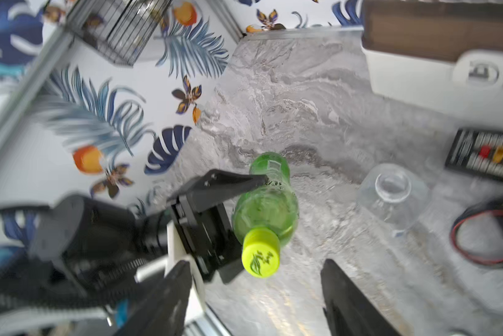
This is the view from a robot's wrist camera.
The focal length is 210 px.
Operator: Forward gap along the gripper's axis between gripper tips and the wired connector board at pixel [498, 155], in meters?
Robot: Roughly 0.212 meters ahead of the tips.
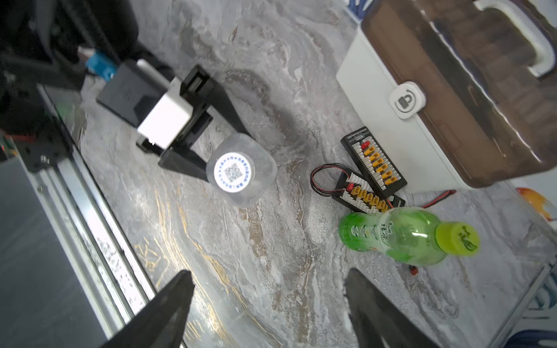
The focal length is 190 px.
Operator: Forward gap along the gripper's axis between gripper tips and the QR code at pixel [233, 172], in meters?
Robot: Roughly 0.072 meters ahead of the tips.
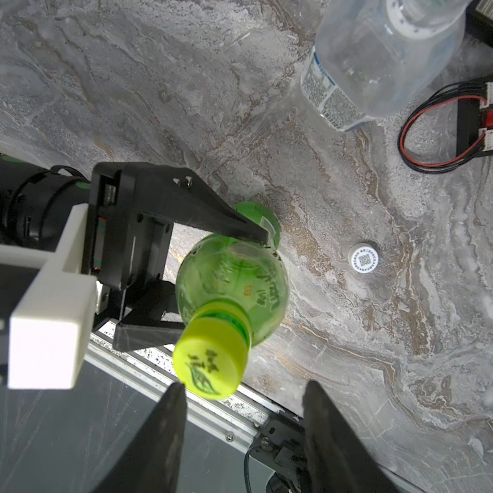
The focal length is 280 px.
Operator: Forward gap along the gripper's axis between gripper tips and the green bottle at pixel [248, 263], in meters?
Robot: Roughly 0.067 meters ahead of the tips.
